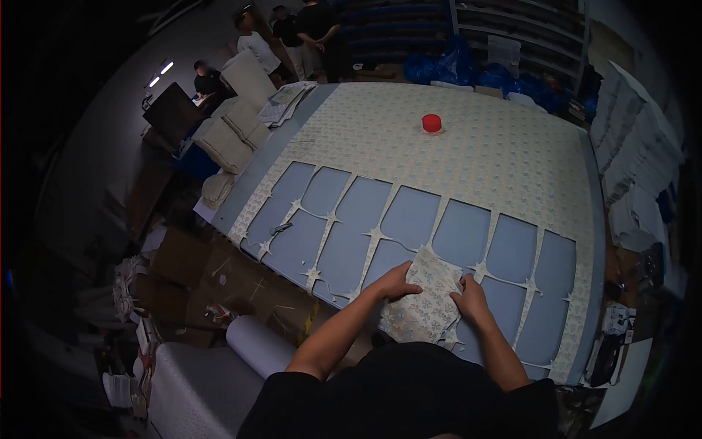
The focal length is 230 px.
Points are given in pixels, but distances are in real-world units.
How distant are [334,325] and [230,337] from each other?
1382 mm

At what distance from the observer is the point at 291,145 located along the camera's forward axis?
1.108m

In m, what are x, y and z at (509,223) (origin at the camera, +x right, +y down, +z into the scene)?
(0.523, 0.023, 0.608)

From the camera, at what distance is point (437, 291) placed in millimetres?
575

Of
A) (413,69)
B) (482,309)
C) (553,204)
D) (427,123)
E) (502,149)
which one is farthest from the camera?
(413,69)

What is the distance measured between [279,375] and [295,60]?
388.4 centimetres

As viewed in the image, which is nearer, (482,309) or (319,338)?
(319,338)

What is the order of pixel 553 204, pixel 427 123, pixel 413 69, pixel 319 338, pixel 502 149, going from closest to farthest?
1. pixel 319 338
2. pixel 553 204
3. pixel 502 149
4. pixel 427 123
5. pixel 413 69

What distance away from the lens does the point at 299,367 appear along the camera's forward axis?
0.336 meters

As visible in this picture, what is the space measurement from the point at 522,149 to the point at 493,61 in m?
2.157

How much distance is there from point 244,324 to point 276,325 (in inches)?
11.30

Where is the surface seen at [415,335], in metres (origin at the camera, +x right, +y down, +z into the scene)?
(0.177, 0.328, 0.540)

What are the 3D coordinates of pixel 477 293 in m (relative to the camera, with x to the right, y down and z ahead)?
(0.322, 0.196, 0.483)

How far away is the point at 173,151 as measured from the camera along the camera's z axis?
1.950m

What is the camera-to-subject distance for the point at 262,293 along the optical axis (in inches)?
71.05

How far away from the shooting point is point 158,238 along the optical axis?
1717 millimetres

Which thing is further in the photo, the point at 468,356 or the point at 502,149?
the point at 502,149

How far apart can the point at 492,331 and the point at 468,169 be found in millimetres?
578

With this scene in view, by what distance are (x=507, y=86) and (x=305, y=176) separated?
245.9 centimetres

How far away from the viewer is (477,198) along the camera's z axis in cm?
68.7

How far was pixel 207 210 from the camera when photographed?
1134 millimetres

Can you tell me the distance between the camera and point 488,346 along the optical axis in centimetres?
38.3

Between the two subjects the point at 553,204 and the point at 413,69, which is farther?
the point at 413,69
